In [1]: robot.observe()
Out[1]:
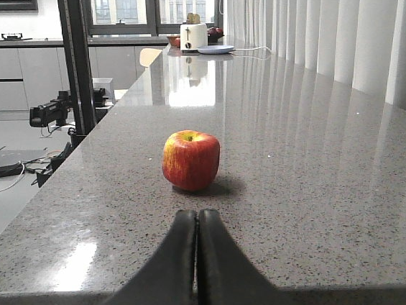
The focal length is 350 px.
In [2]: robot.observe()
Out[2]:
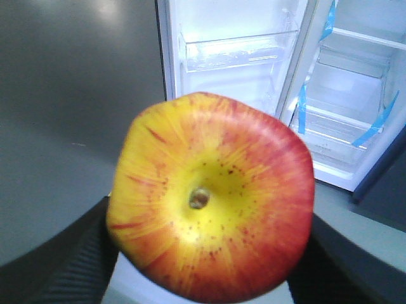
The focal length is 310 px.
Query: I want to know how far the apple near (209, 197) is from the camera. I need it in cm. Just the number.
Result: 10.1
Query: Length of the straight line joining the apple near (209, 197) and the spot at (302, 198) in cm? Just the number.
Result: 2.9
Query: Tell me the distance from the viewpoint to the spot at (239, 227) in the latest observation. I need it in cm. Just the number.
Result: 9.5
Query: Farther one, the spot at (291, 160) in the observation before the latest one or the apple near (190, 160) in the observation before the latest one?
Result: spot at (291, 160) in the observation before the latest one
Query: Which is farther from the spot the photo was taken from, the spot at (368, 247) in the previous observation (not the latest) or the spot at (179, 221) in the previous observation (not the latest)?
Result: spot at (368, 247) in the previous observation (not the latest)
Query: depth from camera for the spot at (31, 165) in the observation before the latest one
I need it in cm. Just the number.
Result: 280.5
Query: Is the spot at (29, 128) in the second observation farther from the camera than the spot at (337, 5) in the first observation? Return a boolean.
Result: true
